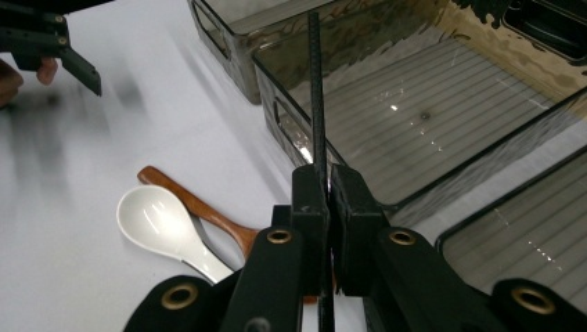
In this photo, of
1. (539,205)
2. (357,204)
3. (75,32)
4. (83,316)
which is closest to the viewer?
(357,204)

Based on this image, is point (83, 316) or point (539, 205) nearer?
point (83, 316)

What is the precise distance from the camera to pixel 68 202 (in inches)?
9.76

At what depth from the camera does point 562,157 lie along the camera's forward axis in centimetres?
23.8

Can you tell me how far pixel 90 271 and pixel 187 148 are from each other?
0.392 ft

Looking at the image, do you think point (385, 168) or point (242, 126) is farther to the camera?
point (242, 126)

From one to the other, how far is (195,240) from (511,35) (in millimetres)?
348

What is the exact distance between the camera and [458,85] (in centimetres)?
29.7

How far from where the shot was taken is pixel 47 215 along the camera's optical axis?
0.798ft

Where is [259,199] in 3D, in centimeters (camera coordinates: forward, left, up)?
(23.8, 2.7, -2.7)

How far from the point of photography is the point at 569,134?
0.816 feet

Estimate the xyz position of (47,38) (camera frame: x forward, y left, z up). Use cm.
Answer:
(25.4, 20.9, 10.9)

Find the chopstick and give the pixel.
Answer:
(314,90)

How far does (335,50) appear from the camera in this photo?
277 mm

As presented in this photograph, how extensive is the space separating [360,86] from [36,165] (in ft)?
1.030

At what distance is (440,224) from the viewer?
0.705 ft

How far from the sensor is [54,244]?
228 mm

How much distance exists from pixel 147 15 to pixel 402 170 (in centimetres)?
39.1
